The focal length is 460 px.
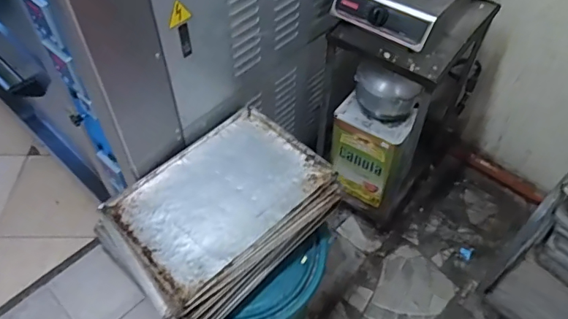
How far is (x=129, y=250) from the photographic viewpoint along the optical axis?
97.7 cm

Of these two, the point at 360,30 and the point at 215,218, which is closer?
the point at 215,218

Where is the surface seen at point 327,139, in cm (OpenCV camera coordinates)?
(14.5, -7.0, 157.3)

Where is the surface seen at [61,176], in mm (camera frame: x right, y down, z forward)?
(-882, 66, 1808)

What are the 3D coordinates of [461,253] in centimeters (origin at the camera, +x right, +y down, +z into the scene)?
(62.6, 33.3, 164.4)

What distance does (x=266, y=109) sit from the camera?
4.485 ft

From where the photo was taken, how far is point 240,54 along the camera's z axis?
1.124m

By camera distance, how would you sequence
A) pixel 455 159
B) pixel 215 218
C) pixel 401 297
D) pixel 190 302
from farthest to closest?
pixel 455 159 → pixel 401 297 → pixel 215 218 → pixel 190 302

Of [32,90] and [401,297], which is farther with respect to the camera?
[401,297]

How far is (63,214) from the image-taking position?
1.728 m

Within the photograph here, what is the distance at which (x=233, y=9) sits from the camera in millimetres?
1013

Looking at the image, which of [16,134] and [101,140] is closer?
[101,140]

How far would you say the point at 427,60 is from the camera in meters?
1.154

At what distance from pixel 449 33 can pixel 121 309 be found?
4.368 feet

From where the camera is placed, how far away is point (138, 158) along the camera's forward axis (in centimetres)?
106.9

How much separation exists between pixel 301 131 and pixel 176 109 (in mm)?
628

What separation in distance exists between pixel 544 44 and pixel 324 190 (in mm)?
952

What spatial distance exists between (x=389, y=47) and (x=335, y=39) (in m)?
0.150

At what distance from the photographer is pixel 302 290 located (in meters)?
1.051

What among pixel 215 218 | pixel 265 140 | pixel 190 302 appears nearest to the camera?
pixel 190 302

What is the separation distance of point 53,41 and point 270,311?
0.709 meters

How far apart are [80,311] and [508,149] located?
5.371ft

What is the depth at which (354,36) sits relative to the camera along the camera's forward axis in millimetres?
1215
